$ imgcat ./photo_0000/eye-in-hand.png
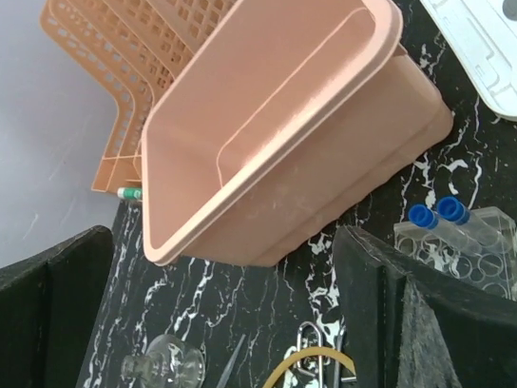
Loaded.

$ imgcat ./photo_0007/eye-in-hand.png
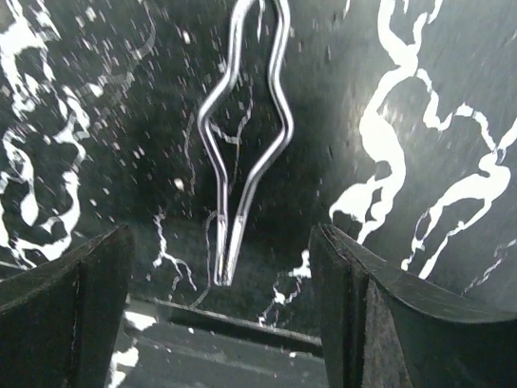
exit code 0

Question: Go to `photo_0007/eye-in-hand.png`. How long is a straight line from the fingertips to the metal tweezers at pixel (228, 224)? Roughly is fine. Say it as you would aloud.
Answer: Three centimetres

